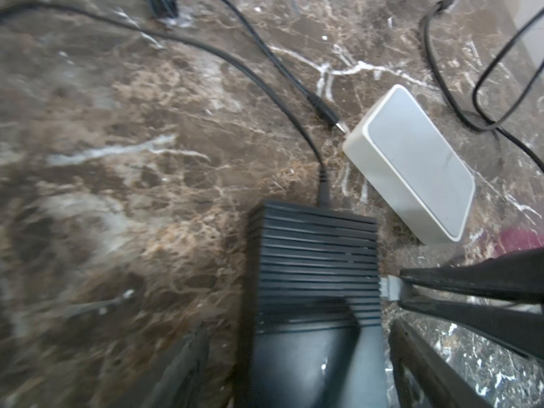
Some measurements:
1. If this picture were rotated 90 degrees clockwise, which of the switch or the loose barrel plug would be further left?
The switch
2. Is `depth(the loose barrel plug) - depth(the switch)` positive or negative?
Positive
3. Advising a photographer using on-camera flash on two matching objects: which risks being overexposed, the switch or the loose barrel plug?
The switch
